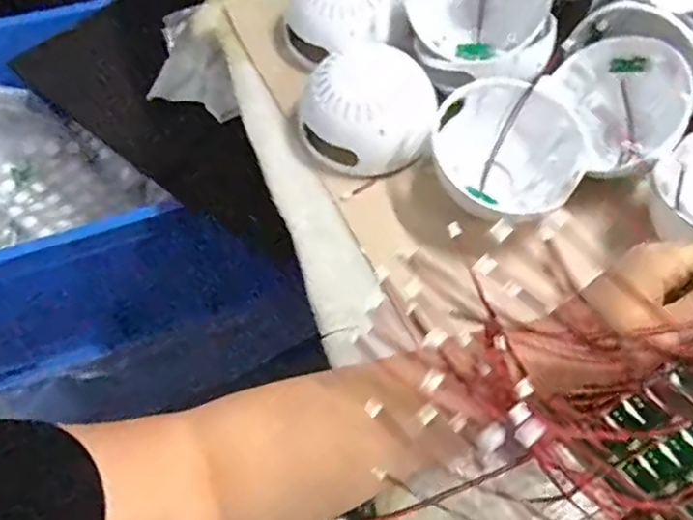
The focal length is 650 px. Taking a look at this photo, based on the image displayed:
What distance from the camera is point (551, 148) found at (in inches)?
19.79

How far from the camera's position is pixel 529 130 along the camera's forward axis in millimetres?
508

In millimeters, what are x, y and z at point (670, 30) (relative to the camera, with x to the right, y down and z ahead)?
(244, -173, 484)

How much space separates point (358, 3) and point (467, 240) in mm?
224

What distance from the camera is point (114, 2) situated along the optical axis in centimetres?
93.3

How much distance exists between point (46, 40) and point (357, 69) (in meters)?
0.639

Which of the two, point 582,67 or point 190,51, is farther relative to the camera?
point 190,51

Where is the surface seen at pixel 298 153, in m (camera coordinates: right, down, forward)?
(-0.039, -0.087, 0.532)

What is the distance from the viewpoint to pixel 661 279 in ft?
1.119

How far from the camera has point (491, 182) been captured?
52.8cm

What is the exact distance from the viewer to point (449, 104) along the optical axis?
0.495 meters

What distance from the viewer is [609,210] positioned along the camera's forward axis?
1.677ft

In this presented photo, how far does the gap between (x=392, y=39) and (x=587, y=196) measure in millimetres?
208

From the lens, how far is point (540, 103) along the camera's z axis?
0.498 metres

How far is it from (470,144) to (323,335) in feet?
0.640

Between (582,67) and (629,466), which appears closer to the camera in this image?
(629,466)

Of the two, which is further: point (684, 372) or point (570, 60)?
point (570, 60)

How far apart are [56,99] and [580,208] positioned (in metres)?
0.805

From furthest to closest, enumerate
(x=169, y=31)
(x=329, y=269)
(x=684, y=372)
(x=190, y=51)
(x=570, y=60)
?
(x=190, y=51), (x=169, y=31), (x=570, y=60), (x=329, y=269), (x=684, y=372)

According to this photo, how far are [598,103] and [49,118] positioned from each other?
2.605ft

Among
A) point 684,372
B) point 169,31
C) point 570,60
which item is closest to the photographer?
point 684,372

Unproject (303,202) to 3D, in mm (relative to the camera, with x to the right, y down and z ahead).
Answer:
(-34, -45, 514)

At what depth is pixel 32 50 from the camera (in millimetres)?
943
